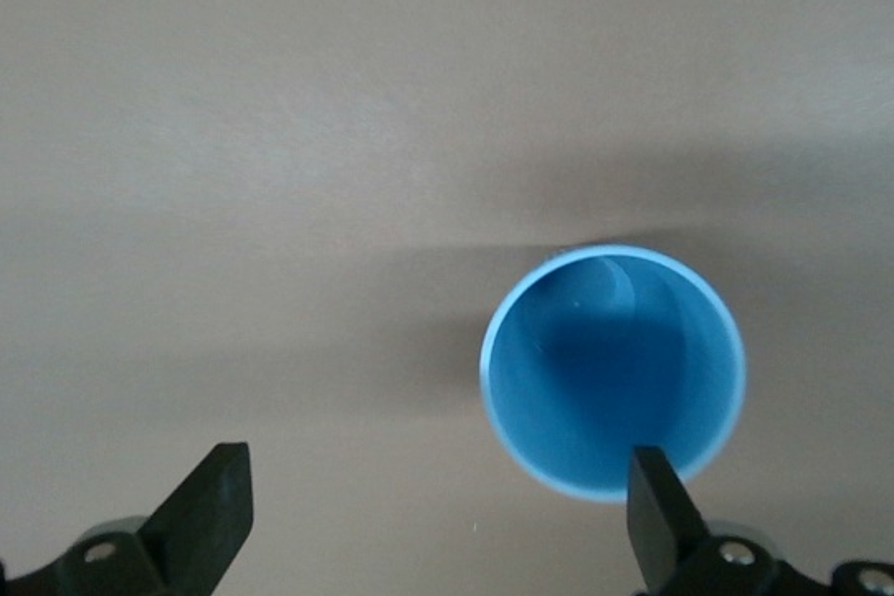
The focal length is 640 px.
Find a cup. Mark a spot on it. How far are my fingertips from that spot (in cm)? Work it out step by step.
Where the fingertips would meet: pixel (439, 483), depth ≈ 16.4 cm
Cup: pixel (612, 350), depth ≈ 29.1 cm
Ahead = object depth − fingertip depth = 29.1 − 16.4 = 12.7 cm
Right of the fingertips ≈ 7.1 cm
Down from the fingertips ≈ -1.3 cm
Total distance = √(ahead² + right² + down²) = √(12.7² + 7.1² + (-1.3)²) = 14.6 cm
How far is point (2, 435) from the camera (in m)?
0.319
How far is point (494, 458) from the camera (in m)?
0.310
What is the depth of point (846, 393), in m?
0.299
